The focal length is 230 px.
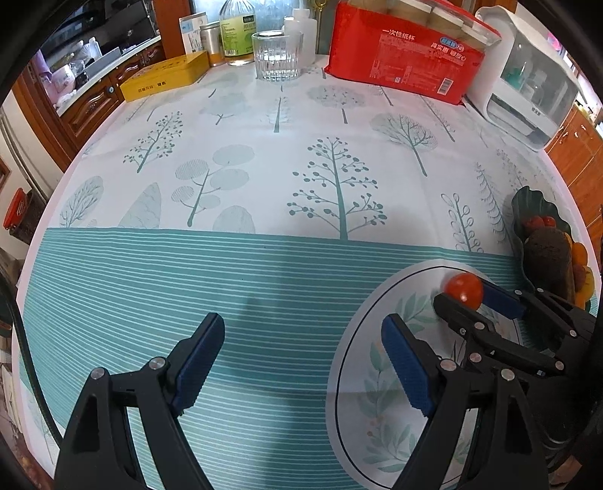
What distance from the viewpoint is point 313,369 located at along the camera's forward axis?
136 millimetres

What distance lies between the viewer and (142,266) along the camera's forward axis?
16.1 cm

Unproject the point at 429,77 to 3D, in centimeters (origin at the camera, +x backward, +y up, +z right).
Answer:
(-26.9, 31.1, 22.6)

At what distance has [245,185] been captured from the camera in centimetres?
19.6

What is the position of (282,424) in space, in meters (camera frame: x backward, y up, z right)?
(-0.119, -0.108, -0.011)

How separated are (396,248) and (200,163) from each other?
20.2 centimetres

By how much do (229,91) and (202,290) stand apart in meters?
0.311

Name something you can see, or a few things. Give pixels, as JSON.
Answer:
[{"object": "ribbed clear drinking glass", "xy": [277, 56]}, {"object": "flat yellow tin box", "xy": [165, 75]}, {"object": "green label", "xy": [238, 32]}, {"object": "white countertop appliance", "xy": [528, 87]}]

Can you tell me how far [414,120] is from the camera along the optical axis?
0.263 m

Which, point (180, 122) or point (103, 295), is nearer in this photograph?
point (103, 295)

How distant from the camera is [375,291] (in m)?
0.159

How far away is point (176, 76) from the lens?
11.28 inches

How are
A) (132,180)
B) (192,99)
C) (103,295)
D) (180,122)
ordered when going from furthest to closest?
(192,99) → (180,122) → (132,180) → (103,295)

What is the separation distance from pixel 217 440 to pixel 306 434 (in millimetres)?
60

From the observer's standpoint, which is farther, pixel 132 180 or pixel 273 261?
pixel 132 180

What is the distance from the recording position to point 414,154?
226 mm

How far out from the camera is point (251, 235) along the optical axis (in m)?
0.175
